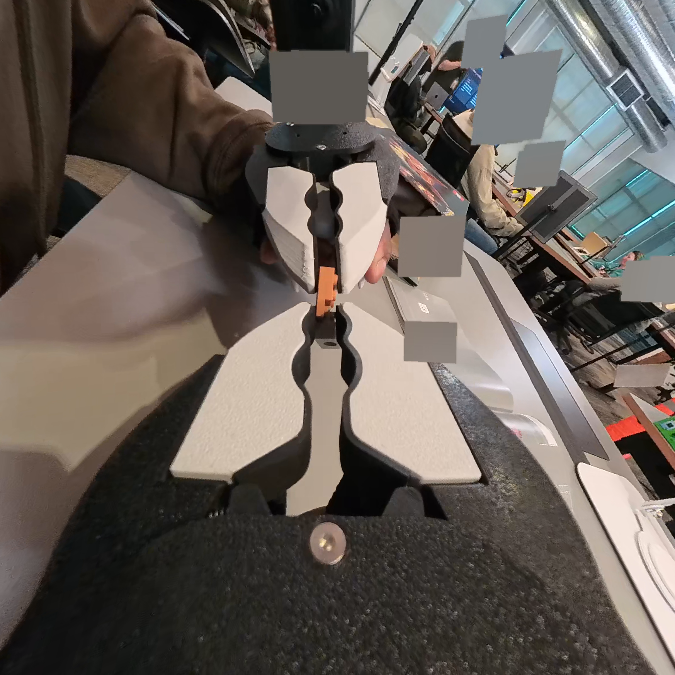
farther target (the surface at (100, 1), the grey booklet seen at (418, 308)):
grey booklet seen at (418, 308)
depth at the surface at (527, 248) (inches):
198.4
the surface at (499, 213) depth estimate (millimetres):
2014
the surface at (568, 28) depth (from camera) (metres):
4.777
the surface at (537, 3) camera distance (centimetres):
483.0
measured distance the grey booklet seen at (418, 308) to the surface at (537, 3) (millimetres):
7540
